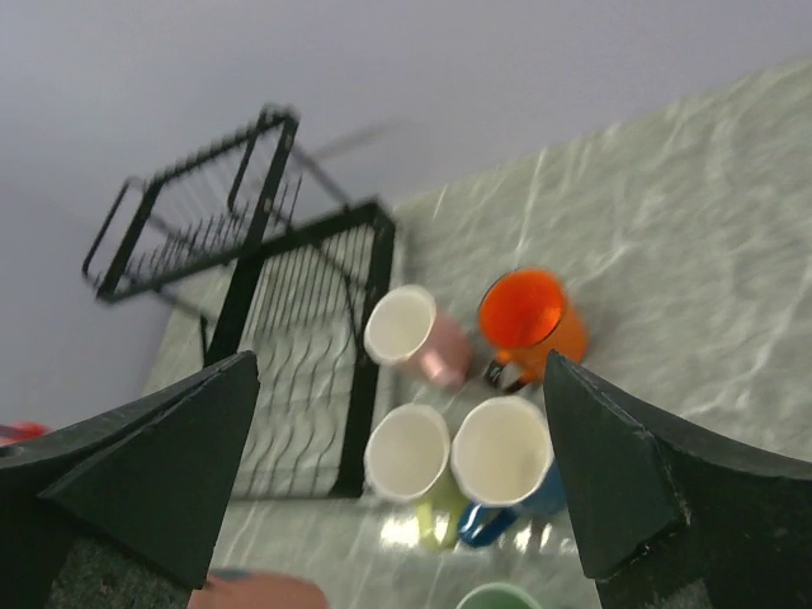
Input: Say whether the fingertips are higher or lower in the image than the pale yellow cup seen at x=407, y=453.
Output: Higher
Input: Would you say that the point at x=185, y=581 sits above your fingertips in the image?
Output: No
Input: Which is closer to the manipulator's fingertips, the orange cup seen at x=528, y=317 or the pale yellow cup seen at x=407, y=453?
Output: The pale yellow cup
